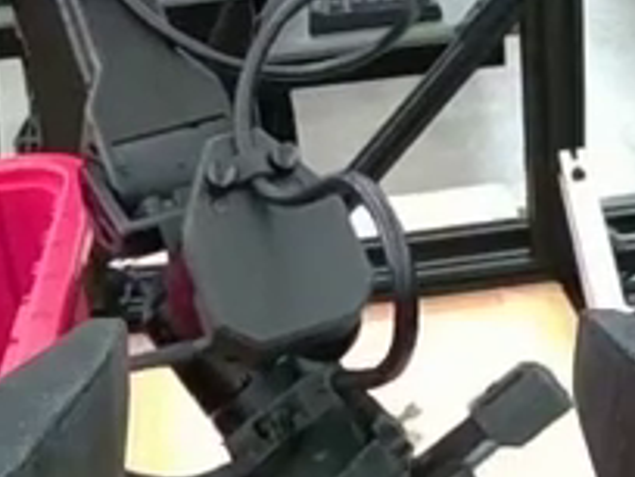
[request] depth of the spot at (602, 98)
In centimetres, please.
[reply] 317.6
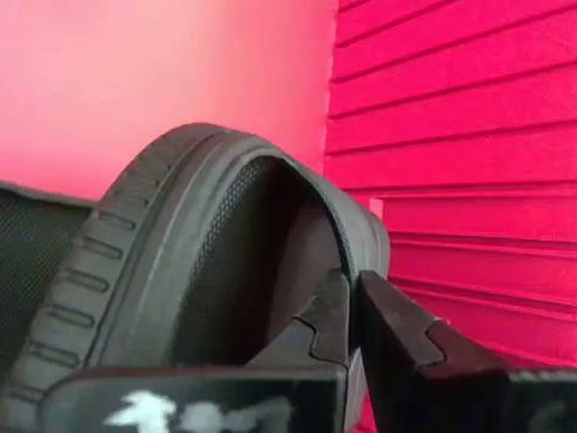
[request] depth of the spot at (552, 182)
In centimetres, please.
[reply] 18.3
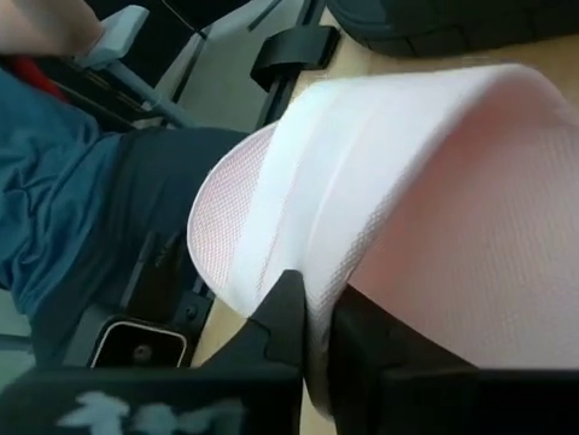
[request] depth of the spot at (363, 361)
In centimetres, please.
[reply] 6.4
